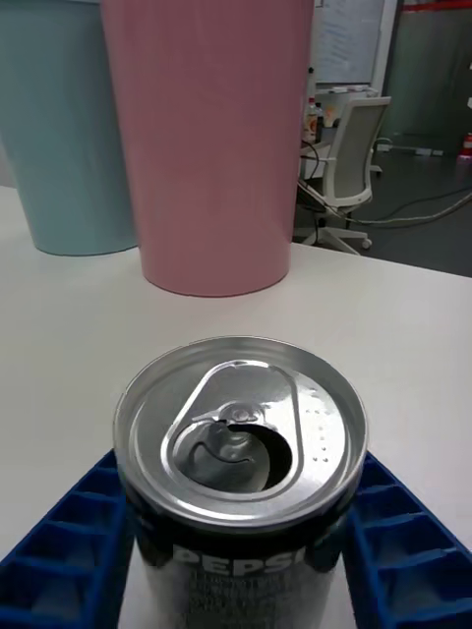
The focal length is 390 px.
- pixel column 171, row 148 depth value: 27.8cm.
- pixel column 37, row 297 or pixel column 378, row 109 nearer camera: Pixel column 37, row 297.
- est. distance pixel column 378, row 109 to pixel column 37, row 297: 224.2cm.
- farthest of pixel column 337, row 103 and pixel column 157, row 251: Pixel column 337, row 103.
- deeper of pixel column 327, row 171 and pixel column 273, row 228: Pixel column 327, row 171.
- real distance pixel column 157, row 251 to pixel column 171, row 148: 8.8cm.
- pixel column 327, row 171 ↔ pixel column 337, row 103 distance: 157.4cm.
